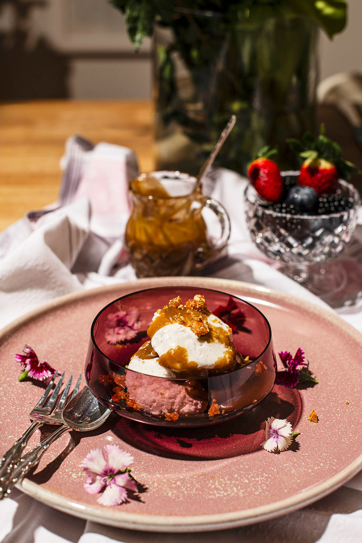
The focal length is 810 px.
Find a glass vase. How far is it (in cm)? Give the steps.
Pixel: (231, 86)
Endpoints: (155, 119), (316, 54)
Size in pixels = sqrt((316 - 155)^2 + (119 - 54)^2) = 174 px
True size: about 20.1 cm
Depth = focal length * true size / size in pixels = 810 * 20.1 / 174 = 93.6 cm
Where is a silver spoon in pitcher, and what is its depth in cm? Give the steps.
Pixel: (215, 150)
Endpoints: (196, 187), (235, 115)
Size in pixels = sqrt((235 - 196)^2 + (187 - 115)^2) = 82 px
True size: about 7.7 cm
Depth = focal length * true size / size in pixels = 810 * 7.7 / 82 = 76.1 cm
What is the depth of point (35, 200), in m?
0.996
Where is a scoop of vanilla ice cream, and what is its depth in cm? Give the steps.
Pixel: (190, 344)
Endpoints: (153, 335), (226, 352)
Size in pixels = sqrt((226 - 153)^2 + (352 - 335)^2) = 75 px
True size: about 5.1 cm
Depth = focal length * true size / size in pixels = 810 * 5.1 / 75 = 55.1 cm
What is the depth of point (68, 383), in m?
0.576
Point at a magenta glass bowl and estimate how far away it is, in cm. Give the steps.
Pixel: (178, 392)
Endpoints: (87, 358), (275, 368)
Size in pixels = sqrt((275 - 87)^2 + (368 - 358)^2) = 188 px
True size: about 12.7 cm
Depth = focal length * true size / size in pixels = 810 * 12.7 / 188 = 54.7 cm
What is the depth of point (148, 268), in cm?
76.9
